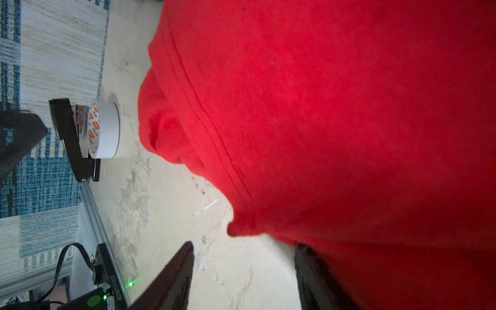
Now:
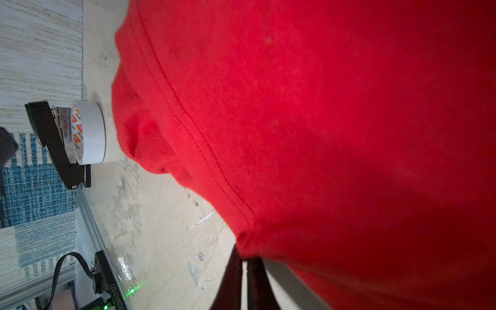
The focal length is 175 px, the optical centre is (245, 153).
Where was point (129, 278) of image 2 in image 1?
[131, 268]
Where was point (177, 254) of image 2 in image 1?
[182, 240]
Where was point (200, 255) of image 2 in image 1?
[203, 239]
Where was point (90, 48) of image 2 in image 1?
[112, 54]
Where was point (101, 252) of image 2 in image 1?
[103, 244]
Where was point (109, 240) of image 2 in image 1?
[113, 232]
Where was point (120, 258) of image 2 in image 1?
[123, 249]
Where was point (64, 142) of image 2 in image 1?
[79, 137]
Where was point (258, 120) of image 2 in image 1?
[261, 117]
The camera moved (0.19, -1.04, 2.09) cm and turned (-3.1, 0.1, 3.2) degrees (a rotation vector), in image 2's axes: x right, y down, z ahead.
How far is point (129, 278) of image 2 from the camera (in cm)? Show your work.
Match in image 1: (131, 268)
Lens distortion: small, but non-square pixels can throw off triangulation
Depth ≈ 24.2 cm
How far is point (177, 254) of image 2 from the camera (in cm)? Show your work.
Match in image 1: (182, 240)
Lens distortion: small, but non-square pixels can throw off triangulation
Depth ≈ 15.7 cm
